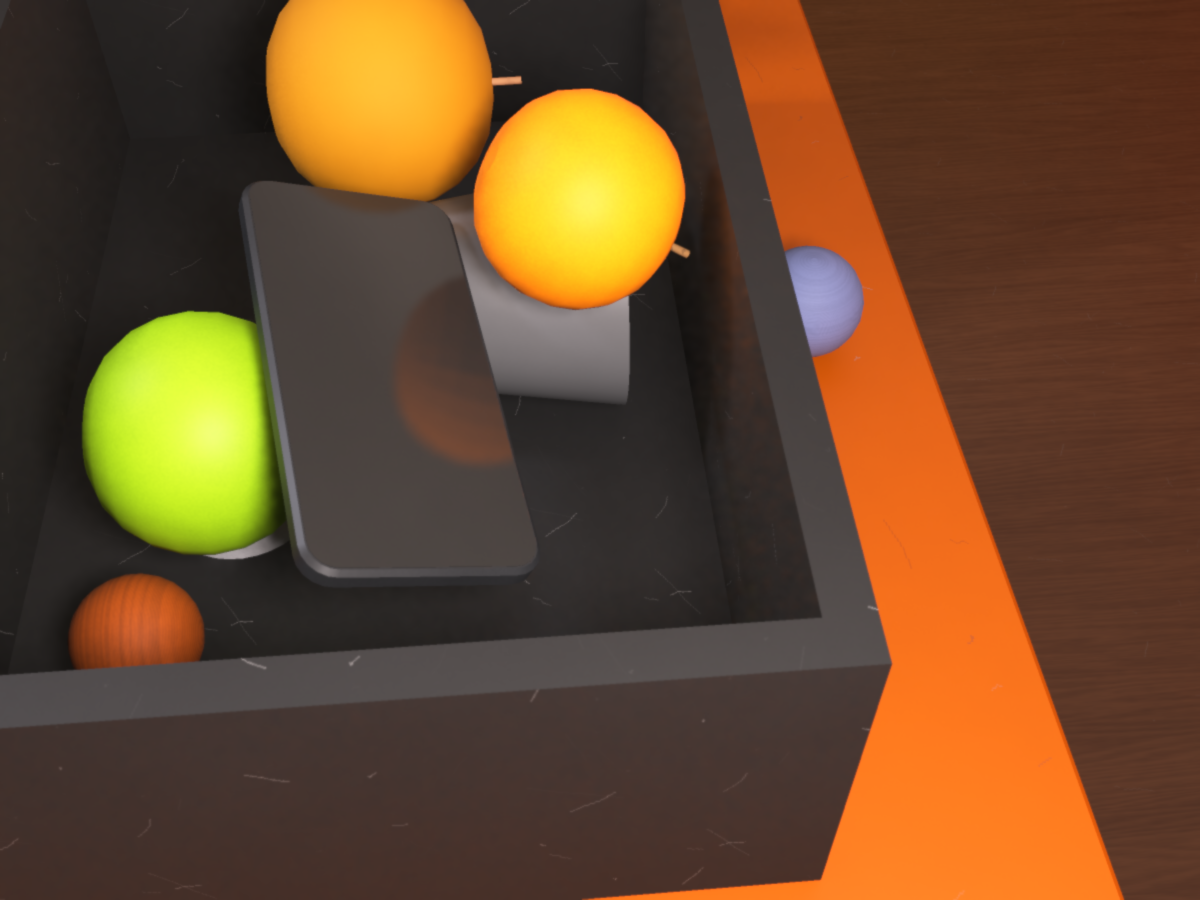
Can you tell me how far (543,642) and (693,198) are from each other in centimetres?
22.0

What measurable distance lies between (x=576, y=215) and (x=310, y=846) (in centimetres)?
18.4

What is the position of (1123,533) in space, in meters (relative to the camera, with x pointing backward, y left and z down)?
(-1.441, -0.565, 0.090)

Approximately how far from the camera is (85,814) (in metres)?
0.318

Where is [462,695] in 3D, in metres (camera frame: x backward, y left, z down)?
(-0.290, 0.030, 0.053)

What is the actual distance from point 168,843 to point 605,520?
18.8cm

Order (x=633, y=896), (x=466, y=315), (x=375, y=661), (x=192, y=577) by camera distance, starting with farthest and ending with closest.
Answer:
(x=192, y=577)
(x=466, y=315)
(x=633, y=896)
(x=375, y=661)

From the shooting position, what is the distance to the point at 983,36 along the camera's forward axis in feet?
6.740

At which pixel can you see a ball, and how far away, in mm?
(135, 625), 395 mm

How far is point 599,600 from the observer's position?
1.464 ft

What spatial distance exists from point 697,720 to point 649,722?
1.1cm

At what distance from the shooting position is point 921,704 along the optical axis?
0.427 m

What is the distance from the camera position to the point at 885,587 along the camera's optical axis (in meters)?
0.456

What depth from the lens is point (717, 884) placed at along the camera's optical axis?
0.383 m

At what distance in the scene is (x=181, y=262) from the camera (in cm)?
55.3

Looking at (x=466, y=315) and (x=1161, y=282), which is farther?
(x=1161, y=282)

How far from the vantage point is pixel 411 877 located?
36.1 cm

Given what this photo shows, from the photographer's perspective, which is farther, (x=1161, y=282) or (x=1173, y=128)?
(x=1173, y=128)
